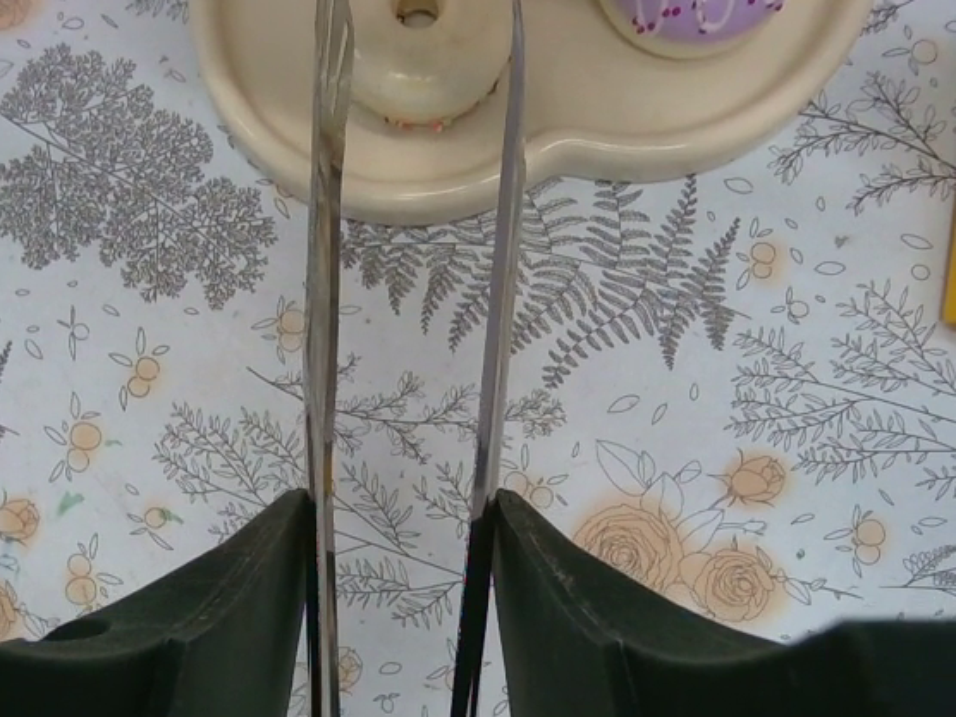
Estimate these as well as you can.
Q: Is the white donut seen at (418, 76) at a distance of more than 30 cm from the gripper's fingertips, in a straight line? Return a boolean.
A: false
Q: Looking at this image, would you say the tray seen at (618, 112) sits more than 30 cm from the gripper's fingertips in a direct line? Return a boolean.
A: false
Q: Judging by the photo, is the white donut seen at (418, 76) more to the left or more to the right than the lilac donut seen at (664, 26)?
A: left
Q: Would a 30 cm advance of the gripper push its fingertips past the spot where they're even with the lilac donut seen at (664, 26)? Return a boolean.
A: true
